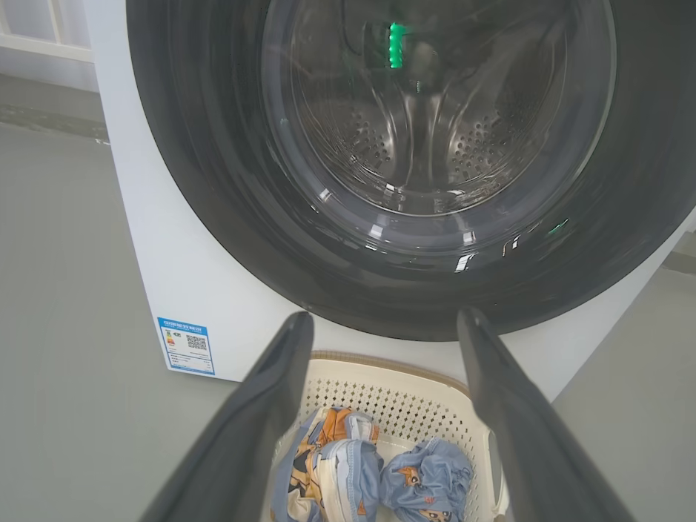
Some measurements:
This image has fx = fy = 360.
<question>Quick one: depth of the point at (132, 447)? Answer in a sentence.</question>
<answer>The point at (132, 447) has a depth from the camera of 0.491 metres.</answer>
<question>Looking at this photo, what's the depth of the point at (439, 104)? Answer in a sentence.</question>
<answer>Measured from the camera, the point at (439, 104) is 0.341 metres away.</answer>
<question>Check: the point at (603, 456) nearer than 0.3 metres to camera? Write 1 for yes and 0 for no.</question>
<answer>0</answer>
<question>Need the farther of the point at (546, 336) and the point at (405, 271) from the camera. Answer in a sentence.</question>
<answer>In this photo, of the point at (546, 336) and the point at (405, 271), the more distant one is the point at (546, 336).</answer>
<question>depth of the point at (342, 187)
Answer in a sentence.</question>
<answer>From the viewpoint of this photo, the point at (342, 187) is 0.384 metres away.</answer>
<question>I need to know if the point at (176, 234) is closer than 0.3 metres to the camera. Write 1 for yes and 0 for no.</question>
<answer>0</answer>
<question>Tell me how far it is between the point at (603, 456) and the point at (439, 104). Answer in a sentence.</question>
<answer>The distance from the point at (603, 456) to the point at (439, 104) is 0.601 metres.</answer>
